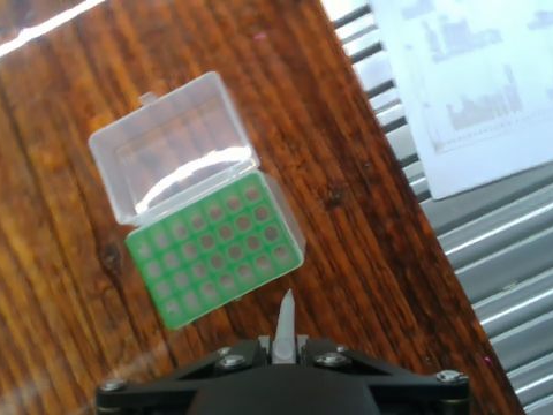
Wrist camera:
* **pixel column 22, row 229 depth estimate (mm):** 584
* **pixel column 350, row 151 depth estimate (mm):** 538
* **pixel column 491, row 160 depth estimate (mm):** 520
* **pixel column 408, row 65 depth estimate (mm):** 526
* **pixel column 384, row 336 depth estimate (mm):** 544
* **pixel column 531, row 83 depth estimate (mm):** 511
